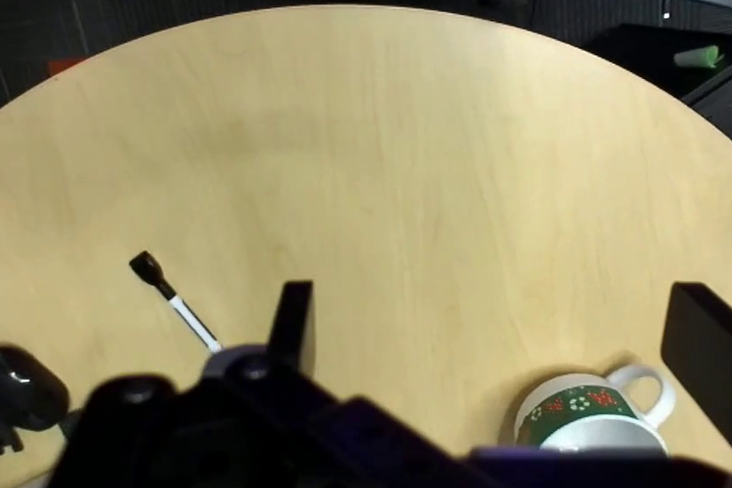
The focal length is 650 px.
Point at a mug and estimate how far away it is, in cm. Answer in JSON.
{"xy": [578, 415], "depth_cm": 53.8}
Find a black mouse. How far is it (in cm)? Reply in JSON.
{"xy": [19, 389], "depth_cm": 57.5}
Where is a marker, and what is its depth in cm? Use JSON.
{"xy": [145, 267], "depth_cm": 56.8}
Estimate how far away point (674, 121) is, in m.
0.538
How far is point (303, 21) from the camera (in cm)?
50.0
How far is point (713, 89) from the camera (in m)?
0.784
